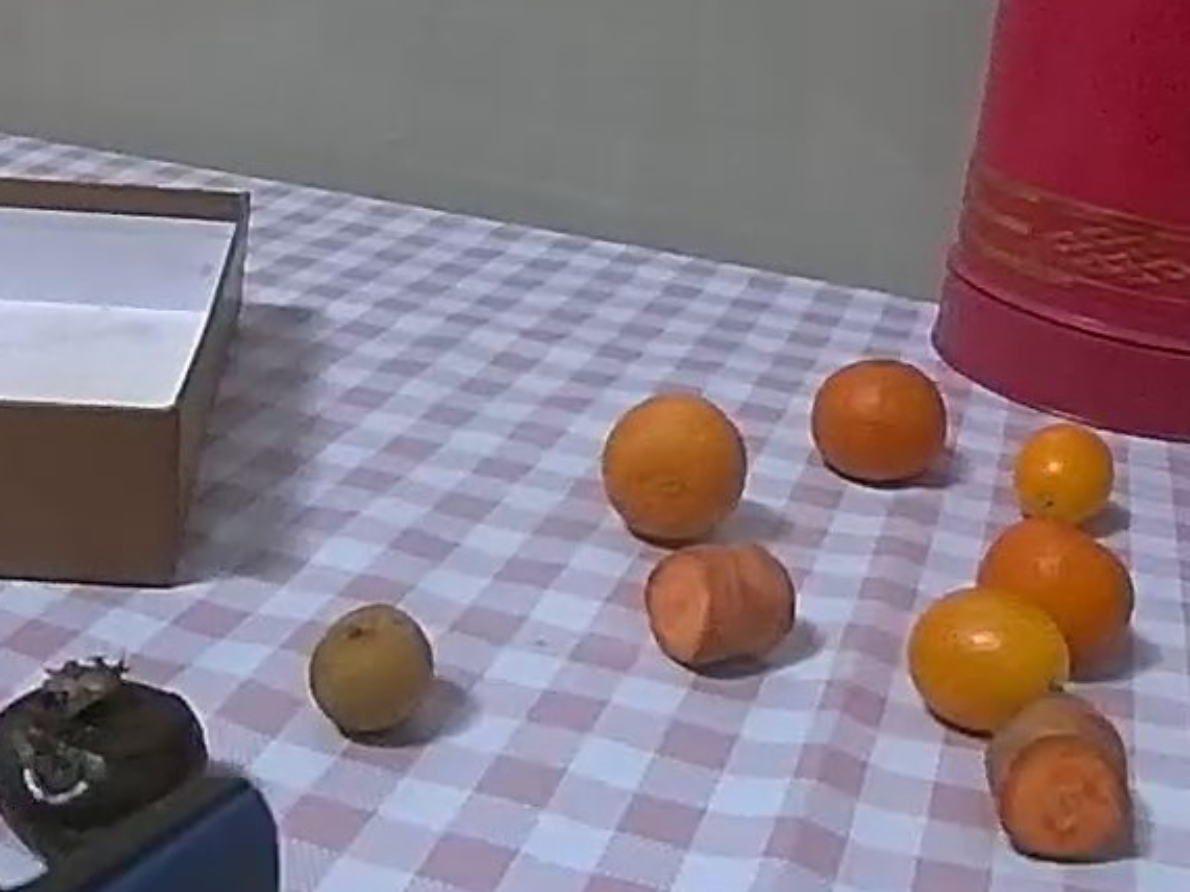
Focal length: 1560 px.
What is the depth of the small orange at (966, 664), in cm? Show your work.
Real size ~ 3.3 cm
Edges: (922, 695), (1042, 613)
Apparent size = sqrt((1042 - 922)**2 + (695 - 613)**2) = 145 px
Depth = focal length * real size / apparent size = 1560 * 3.3 / 145 = 35.5 cm
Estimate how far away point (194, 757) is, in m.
0.266
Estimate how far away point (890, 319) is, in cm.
65.5
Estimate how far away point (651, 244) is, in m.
0.747
